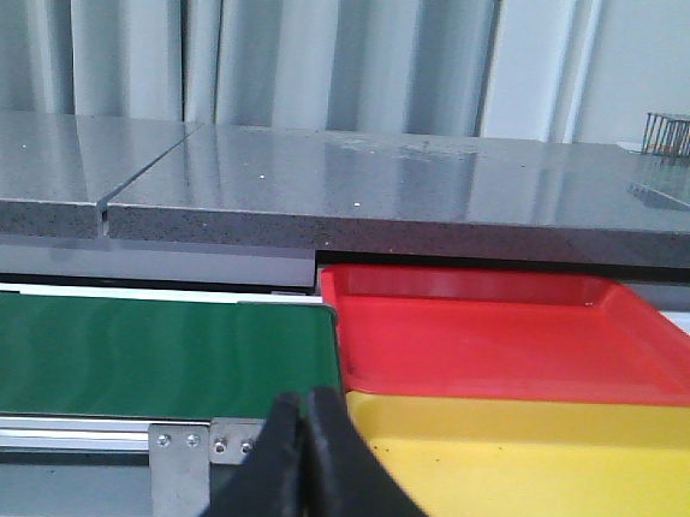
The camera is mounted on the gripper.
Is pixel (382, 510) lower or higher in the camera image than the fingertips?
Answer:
lower
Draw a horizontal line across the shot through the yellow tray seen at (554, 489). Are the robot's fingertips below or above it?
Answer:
above
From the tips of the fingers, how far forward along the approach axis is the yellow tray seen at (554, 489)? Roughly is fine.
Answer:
21 cm
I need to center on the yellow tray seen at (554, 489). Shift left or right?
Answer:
right
